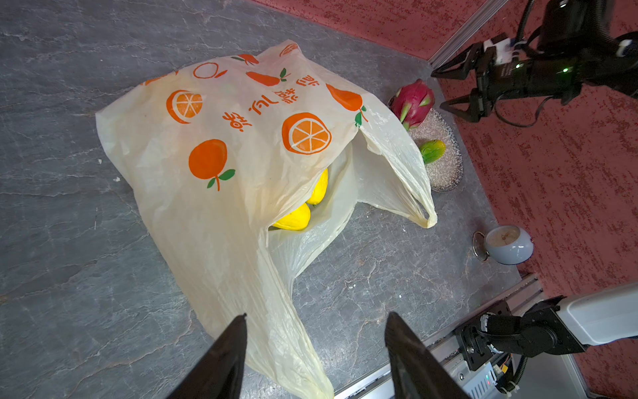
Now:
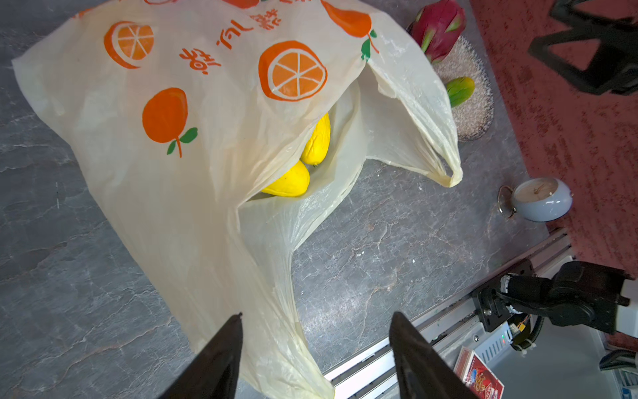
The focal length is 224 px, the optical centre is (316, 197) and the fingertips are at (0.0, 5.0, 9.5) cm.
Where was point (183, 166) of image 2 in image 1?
[220, 197]
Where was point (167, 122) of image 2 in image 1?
[208, 164]
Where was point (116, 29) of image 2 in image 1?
[175, 95]
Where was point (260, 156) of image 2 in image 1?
[284, 191]
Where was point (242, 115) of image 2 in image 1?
[268, 162]
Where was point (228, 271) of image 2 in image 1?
[255, 277]
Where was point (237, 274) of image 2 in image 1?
[262, 280]
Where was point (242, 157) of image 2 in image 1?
[269, 192]
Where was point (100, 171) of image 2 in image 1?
[152, 198]
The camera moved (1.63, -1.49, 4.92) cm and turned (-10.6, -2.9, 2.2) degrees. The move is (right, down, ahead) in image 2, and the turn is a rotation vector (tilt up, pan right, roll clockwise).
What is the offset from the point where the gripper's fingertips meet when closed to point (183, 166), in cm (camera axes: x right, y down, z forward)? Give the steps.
Match in image 1: (220, 197)
Lens distortion: small
With the camera's turn undone = (220, 197) rotated by (10.6, 2.9, -2.2) degrees = (231, 159)
Parallax in x = 231 − 183 = 48 px
Pixels from centre = 231 − 316 = -85 px
Depth = (focal length × move right − pixels from centre × move ahead) / parallax = (224 × 1.63 − (-85) × 4.92) / 48 = (365.12 − (-418.2)) / 48 = 783.32 / 48 = 16.3 cm
Right of the camera ≈ -9.7 cm
Down from the camera ≈ -2.1 cm
Offset = (right, down, depth) − fingertips = (-9.7, -2.1, 16.3) − (0.0, 5.0, 9.5) = (-9.7, -7.1, 6.8) cm
If I closed now, would that point be between the fingertips? no
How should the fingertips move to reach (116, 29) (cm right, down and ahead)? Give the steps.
Match in image 1: (175, 95)
Lens distortion: small
With the camera's turn undone = (175, 95) rotated by (10.6, 2.9, -2.2) degrees = (172, 50)
Parallax in x = 172 − 116 = 56 px
Pixels from centre = 172 − 316 = -144 px
Depth = (focal length × move right − pixels from centre × move ahead) / parallax = (224 × 1.63 − (-144) × 4.92) / 56 = (365.12 − (-708.48)) / 56 = 1073.6 / 56 = 19.2 cm
Right of the camera ≈ -17.2 cm
Down from the camera ≈ -13.6 cm
Offset = (right, down, depth) − fingertips = (-17.2, -13.6, 19.2) − (0.0, 5.0, 9.5) = (-17.2, -18.6, 9.7) cm
If I closed now, would that point be between the fingertips? no
